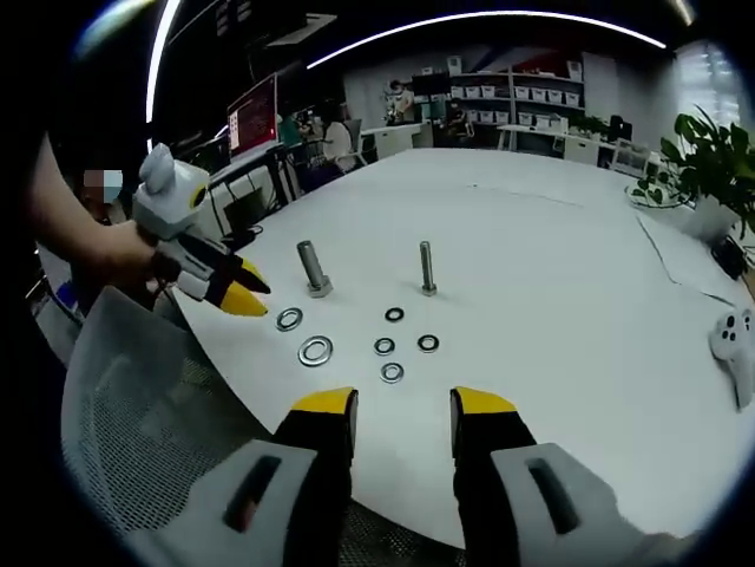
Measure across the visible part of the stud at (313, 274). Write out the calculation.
Real size: about 7.2 cm
Opposite edges: (298, 242), (324, 296)
Size in pixels = sqrt((324 - 298)^2 + (296 - 242)^2) = 60 px
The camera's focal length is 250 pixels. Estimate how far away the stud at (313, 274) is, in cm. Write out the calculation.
Distance = focal length * real size / size in pixels = 250 * 7.2 / 60 = 30.0 cm
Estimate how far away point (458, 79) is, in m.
3.842
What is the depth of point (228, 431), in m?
0.163
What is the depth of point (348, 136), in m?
2.111
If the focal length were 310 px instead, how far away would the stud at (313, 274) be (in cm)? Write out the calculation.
Distance = focal length * real size / size in pixels = 310 * 7.2 / 60 = 37.2 cm
